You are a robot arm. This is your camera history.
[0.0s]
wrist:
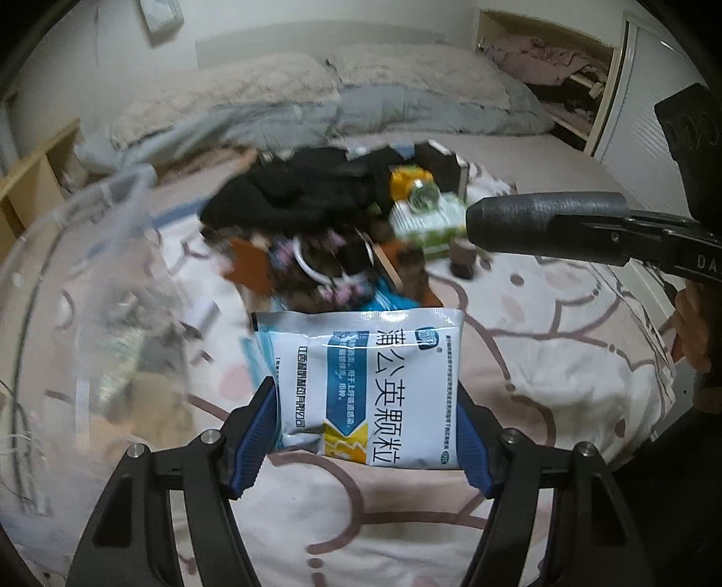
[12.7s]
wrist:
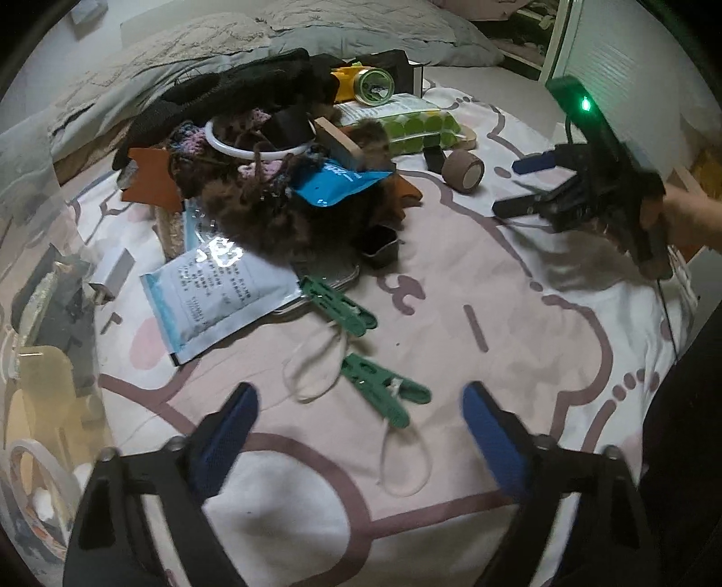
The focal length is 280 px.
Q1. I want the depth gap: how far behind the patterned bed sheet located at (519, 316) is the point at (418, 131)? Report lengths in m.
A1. around 0.087 metres

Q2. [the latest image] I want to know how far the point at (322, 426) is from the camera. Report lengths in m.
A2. around 0.144 metres

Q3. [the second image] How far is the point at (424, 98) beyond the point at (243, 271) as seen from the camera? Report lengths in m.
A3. around 0.225 metres

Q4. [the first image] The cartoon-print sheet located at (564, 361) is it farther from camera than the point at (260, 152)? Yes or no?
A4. no

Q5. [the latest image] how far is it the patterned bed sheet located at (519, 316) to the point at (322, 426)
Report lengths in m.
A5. around 0.153 metres

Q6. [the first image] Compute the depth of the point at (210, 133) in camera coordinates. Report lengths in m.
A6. around 0.543 metres

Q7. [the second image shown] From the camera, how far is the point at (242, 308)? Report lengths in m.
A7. around 0.164 metres

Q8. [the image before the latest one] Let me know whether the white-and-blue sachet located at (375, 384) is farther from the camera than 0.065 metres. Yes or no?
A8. yes

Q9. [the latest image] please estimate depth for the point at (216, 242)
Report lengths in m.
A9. around 0.165 metres

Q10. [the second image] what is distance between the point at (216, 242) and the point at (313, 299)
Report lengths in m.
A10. around 0.079 metres

